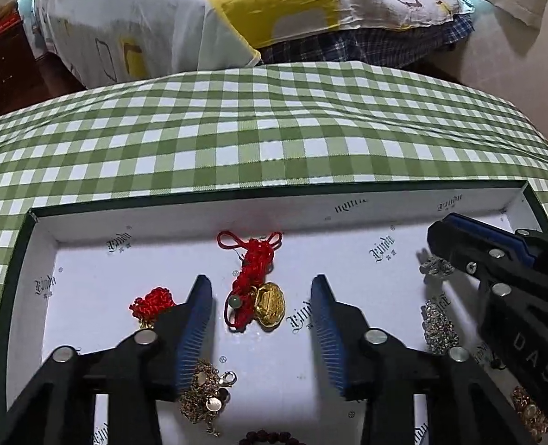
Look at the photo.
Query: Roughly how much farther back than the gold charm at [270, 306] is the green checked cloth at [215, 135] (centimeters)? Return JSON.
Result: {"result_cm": 6.3}
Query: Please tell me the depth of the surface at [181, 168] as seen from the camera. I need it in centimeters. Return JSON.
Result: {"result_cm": 17.8}
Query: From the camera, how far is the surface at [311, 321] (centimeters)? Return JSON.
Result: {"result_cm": 13.2}
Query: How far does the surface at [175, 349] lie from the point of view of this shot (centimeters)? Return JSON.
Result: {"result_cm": 6.9}
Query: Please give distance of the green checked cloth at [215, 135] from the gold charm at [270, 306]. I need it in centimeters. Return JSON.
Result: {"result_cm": 12.4}
